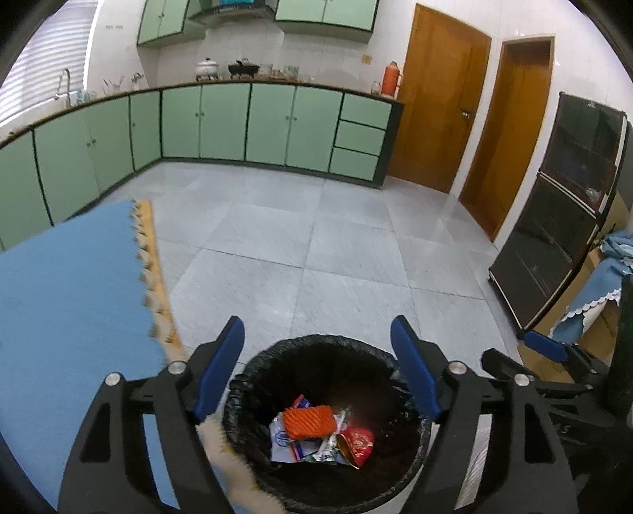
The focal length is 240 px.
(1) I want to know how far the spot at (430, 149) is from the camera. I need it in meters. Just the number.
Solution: 2.22
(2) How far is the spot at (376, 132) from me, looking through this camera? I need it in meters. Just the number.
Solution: 1.68
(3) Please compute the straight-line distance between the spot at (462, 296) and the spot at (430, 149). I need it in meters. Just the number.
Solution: 1.84
